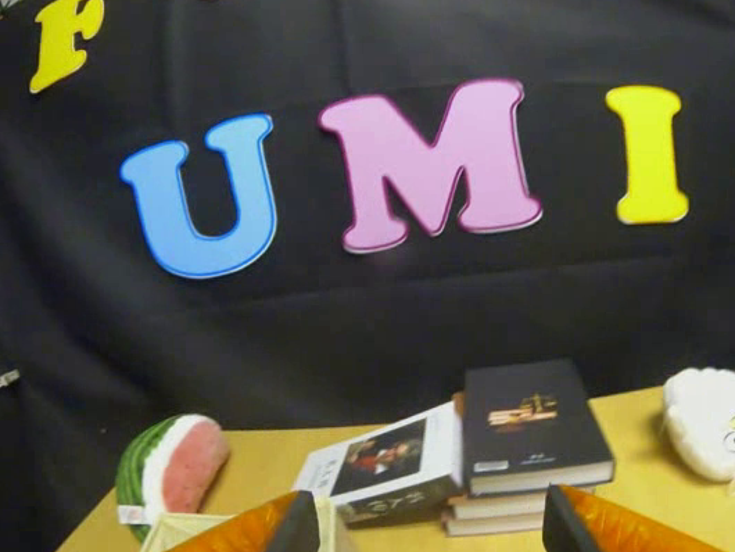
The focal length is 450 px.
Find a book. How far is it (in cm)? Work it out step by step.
Pixel: (533, 438)
Opposite edges: (461, 433), (594, 420)
Size in the image = sqrt((594 - 461)^2 + (433 - 420)^2) = 134 px
True size: about 16.7 cm
Distance from the camera = focal length * true size / size in the image = 450 * 16.7 / 134 = 56.1 cm
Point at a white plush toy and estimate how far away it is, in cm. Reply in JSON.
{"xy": [724, 425], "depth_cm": 47.7}
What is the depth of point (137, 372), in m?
0.856
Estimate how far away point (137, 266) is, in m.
0.805
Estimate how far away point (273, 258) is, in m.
0.806
